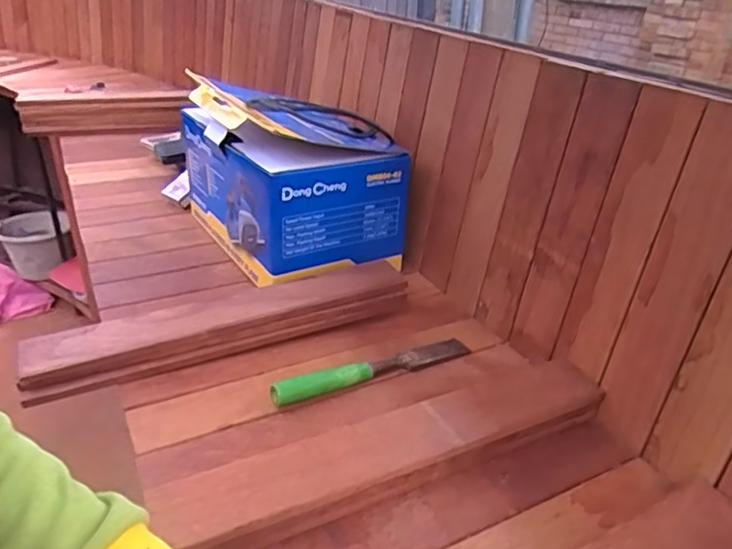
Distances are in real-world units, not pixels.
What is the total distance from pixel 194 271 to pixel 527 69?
502mm

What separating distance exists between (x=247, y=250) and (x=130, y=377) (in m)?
0.24

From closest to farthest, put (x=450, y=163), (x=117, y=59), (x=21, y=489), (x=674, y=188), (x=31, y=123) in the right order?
(x=21, y=489)
(x=674, y=188)
(x=450, y=163)
(x=31, y=123)
(x=117, y=59)

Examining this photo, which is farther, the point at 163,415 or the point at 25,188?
the point at 25,188

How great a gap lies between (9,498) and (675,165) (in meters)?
0.55

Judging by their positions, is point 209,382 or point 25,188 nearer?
point 209,382

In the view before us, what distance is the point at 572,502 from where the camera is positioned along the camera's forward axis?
496 millimetres

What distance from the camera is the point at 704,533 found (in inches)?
17.49

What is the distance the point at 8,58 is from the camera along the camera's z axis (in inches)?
80.39

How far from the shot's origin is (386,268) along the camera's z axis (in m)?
0.76

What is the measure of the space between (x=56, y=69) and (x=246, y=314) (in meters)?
1.78

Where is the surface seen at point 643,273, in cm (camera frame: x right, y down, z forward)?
(26.0, -0.1, 54.0)

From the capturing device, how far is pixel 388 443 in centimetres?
50.4

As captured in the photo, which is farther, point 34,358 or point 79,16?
point 79,16

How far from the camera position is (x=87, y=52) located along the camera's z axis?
203.7cm

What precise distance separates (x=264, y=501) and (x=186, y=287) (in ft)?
1.31

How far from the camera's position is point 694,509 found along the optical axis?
1.534ft

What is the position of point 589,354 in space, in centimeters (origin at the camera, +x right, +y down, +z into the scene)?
(23.1, 8.3, 59.7)

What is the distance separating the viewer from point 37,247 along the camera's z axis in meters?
2.10

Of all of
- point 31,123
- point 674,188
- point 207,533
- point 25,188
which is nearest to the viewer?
point 207,533

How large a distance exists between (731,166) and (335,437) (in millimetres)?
401

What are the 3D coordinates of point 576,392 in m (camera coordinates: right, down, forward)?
(0.207, 0.116, 0.570)

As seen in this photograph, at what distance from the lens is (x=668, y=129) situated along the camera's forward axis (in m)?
0.52
